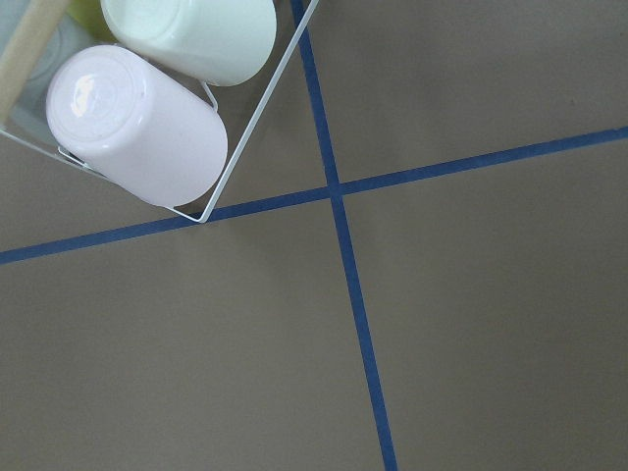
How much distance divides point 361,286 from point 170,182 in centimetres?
18.0

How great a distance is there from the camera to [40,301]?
38.1 cm

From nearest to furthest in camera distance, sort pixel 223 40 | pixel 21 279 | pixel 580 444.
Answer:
pixel 223 40 → pixel 580 444 → pixel 21 279

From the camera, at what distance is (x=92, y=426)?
37.3cm

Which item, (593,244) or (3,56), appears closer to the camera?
(3,56)

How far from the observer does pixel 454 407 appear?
363 millimetres

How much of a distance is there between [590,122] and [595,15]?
92mm

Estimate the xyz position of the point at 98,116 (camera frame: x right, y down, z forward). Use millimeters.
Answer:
(-103, -58, 217)

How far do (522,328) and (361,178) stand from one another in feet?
0.579

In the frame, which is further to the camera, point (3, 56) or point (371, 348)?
point (371, 348)

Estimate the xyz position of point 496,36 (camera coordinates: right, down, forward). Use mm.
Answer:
(151, -168, 380)

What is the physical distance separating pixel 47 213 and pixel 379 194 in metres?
0.279

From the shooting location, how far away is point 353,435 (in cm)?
36.5

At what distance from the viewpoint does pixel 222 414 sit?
36.9 cm

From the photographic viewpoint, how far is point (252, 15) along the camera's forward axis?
26.8 centimetres

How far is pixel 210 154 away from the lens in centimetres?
27.2

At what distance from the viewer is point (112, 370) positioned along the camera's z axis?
37.5cm

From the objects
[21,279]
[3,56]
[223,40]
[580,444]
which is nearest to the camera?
[3,56]

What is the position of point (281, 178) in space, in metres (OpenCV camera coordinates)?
(-0.028, -0.050, 0.380)

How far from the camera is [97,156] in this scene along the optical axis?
0.219 metres

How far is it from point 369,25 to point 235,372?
310mm

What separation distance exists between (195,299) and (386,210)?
0.173 metres
